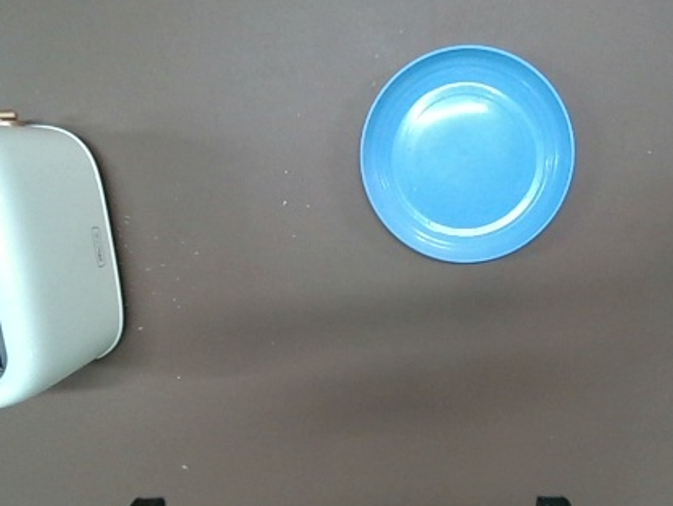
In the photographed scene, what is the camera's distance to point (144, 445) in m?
0.677

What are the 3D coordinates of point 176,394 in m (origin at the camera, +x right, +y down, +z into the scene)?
(-0.166, 0.148, 0.664)

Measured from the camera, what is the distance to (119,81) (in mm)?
619

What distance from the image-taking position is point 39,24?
2.028ft

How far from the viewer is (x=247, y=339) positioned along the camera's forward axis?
0.647m

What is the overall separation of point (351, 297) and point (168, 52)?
0.291 metres

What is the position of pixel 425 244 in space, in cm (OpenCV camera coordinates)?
(8.7, -0.8, 59.9)

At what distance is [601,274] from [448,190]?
17.5cm

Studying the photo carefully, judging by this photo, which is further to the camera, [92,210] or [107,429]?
[107,429]

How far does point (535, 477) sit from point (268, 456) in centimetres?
28.5

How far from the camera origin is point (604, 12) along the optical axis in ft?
1.840

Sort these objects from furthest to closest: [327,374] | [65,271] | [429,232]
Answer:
[327,374]
[429,232]
[65,271]

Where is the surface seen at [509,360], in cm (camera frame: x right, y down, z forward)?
(17.7, 10.9, 62.1)

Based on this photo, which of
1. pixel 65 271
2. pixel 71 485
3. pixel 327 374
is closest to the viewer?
pixel 65 271

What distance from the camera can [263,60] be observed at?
1.973ft

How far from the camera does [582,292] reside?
0.603 m

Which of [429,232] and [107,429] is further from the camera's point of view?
[107,429]

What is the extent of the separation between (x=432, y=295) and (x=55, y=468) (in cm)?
44.8

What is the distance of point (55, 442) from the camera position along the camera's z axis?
2.254ft

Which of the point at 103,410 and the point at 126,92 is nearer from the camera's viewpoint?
the point at 126,92

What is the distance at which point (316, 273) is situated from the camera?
0.628 meters

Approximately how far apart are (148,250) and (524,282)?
14.80 inches

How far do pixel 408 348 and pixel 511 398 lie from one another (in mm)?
119
